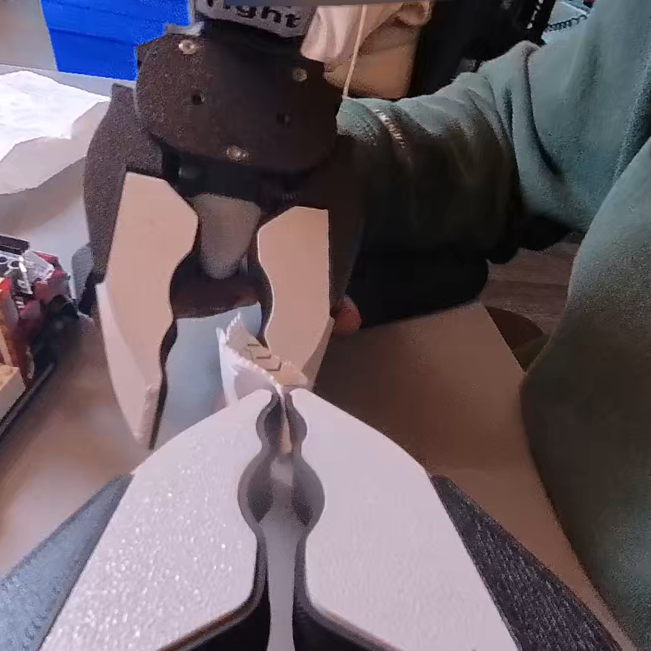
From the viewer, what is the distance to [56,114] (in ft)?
1.428

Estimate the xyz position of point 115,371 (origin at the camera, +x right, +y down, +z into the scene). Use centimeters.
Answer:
(-7.1, 1.6, 16.2)

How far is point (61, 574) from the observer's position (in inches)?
2.59

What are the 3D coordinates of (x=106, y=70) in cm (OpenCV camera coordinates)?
(-27.9, -30.5, 68.6)

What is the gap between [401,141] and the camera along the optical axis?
34.1 centimetres

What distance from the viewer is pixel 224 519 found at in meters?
0.079

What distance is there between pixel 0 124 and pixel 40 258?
22.7 cm

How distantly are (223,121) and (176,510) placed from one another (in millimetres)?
151

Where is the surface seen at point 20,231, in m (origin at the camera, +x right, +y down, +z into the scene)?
(-0.206, -0.059, 0.341)

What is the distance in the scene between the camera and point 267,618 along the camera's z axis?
0.221 feet

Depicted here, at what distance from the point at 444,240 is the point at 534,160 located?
70mm

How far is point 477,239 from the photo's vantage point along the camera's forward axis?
386 mm

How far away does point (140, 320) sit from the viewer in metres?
0.163

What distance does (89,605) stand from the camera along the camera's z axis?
6.1 centimetres

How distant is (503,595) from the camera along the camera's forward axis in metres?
0.068
